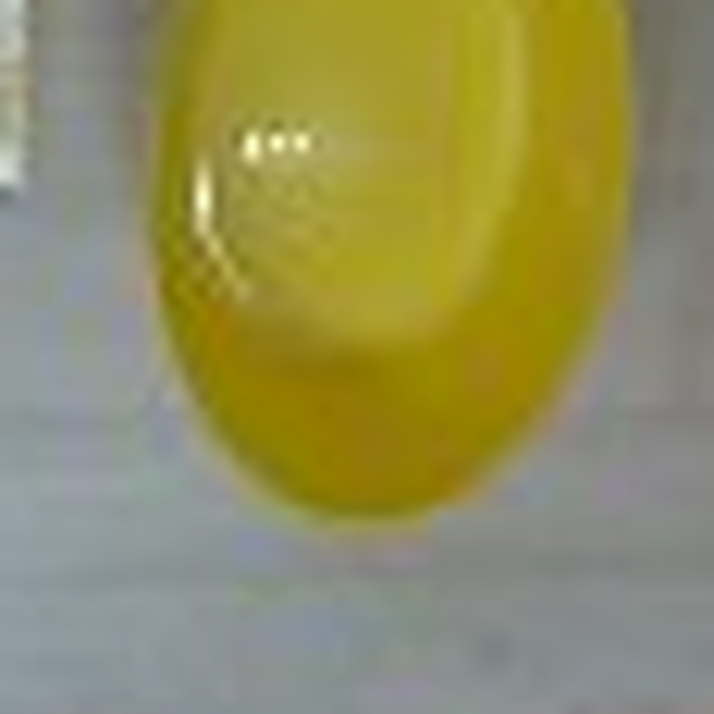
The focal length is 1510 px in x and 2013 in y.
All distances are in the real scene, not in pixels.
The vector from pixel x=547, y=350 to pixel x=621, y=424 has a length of 52 millimetres.
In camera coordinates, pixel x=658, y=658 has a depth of 458 millimetres.
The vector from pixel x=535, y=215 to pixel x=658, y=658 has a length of 118 millimetres.
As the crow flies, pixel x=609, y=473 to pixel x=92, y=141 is 164 millimetres.
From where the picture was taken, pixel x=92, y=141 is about 377 millimetres away.
